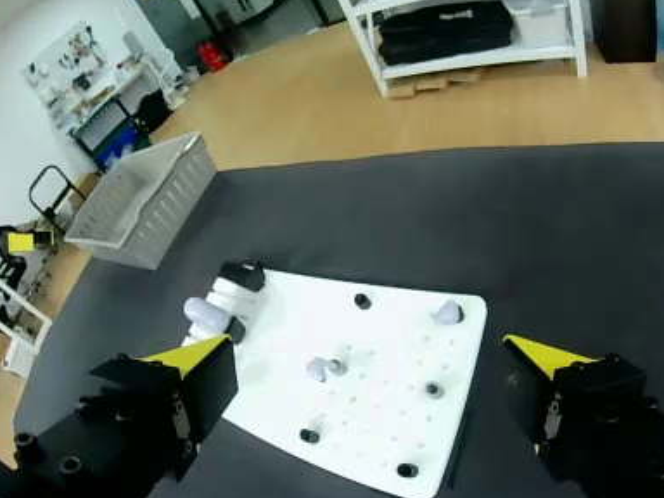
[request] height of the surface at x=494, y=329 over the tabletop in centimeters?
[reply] 0.0
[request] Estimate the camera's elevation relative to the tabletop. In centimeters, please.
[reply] 25.9
